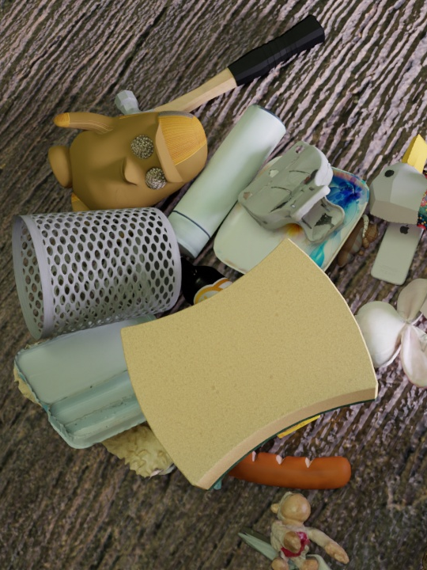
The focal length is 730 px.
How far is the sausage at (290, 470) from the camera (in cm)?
89.5
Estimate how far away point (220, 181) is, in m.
0.988
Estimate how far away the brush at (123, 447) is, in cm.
96.7
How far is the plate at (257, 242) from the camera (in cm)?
98.1
